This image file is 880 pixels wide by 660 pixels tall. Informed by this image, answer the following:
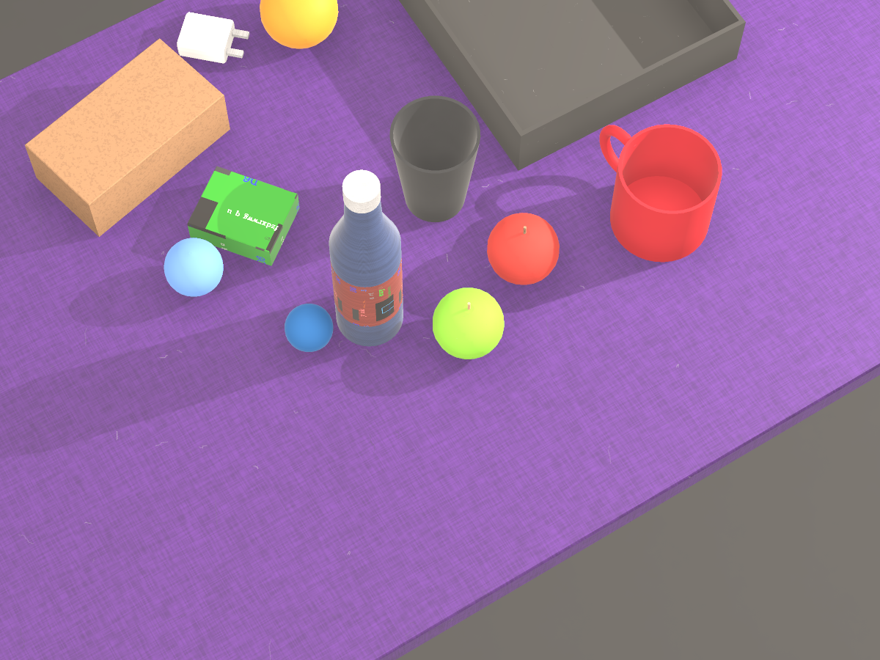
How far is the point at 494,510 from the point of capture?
65.63 inches

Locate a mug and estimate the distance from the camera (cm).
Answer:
[662, 183], 180.3 cm

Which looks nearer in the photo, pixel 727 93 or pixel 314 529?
pixel 314 529

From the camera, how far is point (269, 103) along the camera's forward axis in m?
1.845

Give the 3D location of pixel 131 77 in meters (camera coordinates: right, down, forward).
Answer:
(-0.282, -0.231, 1.786)

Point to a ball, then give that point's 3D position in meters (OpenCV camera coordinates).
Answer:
[309, 328], at (-0.114, -0.002, 1.697)

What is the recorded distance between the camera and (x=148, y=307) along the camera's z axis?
1751 millimetres

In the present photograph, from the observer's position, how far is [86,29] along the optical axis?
9.383 feet

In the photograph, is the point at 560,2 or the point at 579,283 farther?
the point at 560,2

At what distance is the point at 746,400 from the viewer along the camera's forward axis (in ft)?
5.620

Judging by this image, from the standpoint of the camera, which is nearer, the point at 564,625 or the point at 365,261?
the point at 365,261

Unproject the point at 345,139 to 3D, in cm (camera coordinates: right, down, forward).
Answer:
(-8.8, -17.8, 182.8)

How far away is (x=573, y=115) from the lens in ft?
5.845

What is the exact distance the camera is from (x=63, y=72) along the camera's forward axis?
6.101 feet

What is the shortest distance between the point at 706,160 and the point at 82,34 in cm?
137.7

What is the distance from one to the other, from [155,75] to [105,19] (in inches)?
44.39

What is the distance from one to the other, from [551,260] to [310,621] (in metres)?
0.381

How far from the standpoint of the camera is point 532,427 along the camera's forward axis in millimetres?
1701

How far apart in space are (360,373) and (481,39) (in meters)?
0.367
